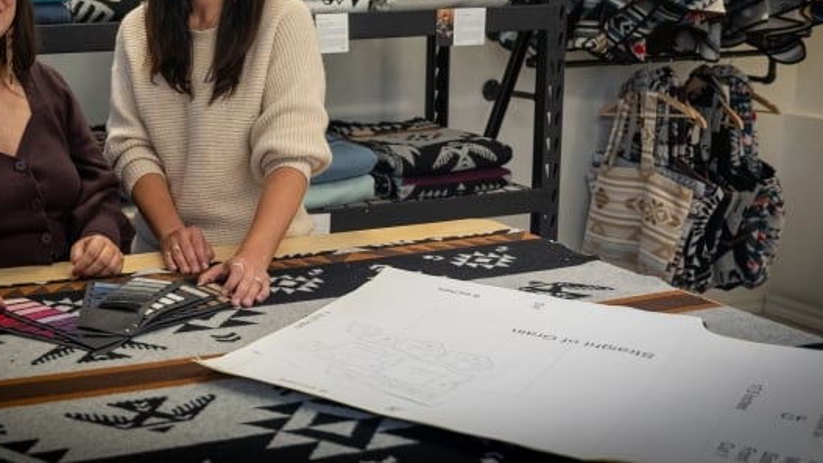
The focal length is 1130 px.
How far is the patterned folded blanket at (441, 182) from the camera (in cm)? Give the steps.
Endpoints: (374, 188), (510, 180)
Real size ≈ 30.3 cm
Size in pixels = √((510 − 374)² + (188 − 180)²) = 136 px
Depth = focal length × real size / size in pixels = 1130 × 30.3 / 136 = 251.8 cm
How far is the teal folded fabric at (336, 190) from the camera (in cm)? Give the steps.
Endpoints: (305, 200), (375, 187)
Real size ≈ 14.9 cm
Size in pixels = √((375 − 305)² + (200 − 187)²) = 71 px
Depth = focal length × real size / size in pixels = 1130 × 14.9 / 71 = 237.1 cm
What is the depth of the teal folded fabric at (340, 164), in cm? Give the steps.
Endpoints: (311, 183), (376, 154)
Real size ≈ 15.1 cm
Size in pixels = √((376 − 311)² + (183 − 154)²) = 71 px
Depth = focal length × real size / size in pixels = 1130 × 15.1 / 71 = 240.3 cm
